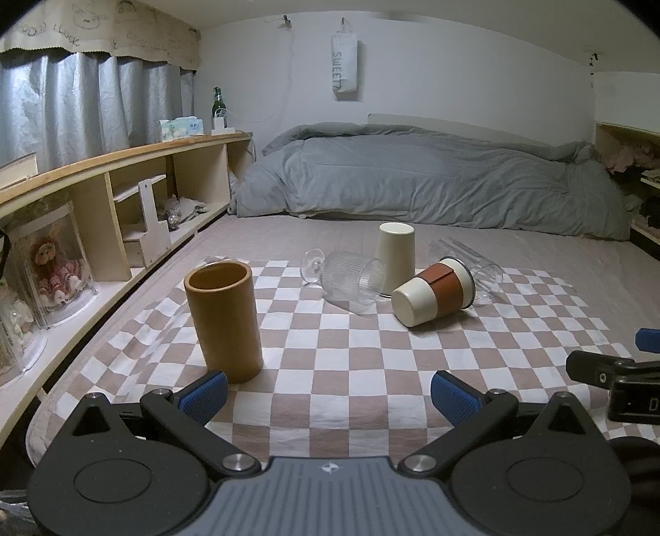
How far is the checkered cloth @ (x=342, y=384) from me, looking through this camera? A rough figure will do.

32cm

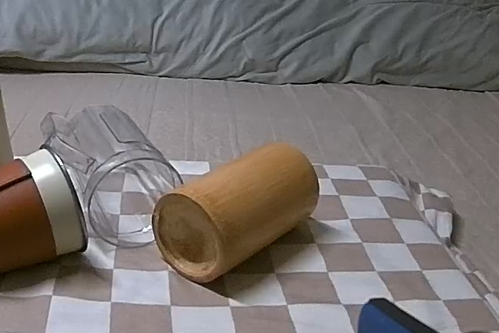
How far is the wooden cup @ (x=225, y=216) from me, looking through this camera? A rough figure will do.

36cm

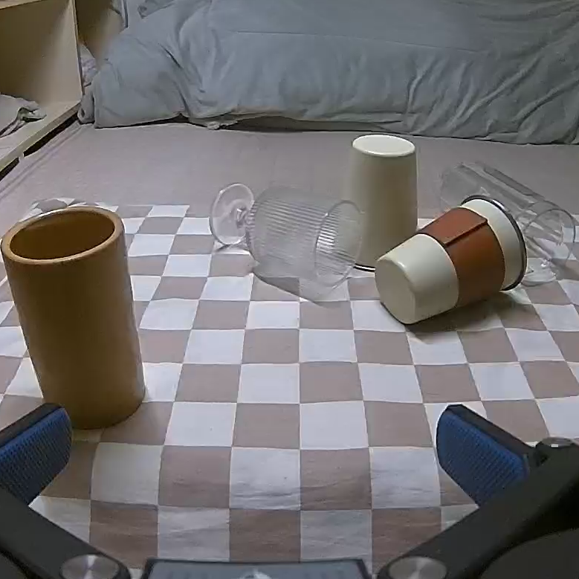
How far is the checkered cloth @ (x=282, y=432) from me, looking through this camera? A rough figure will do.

32cm

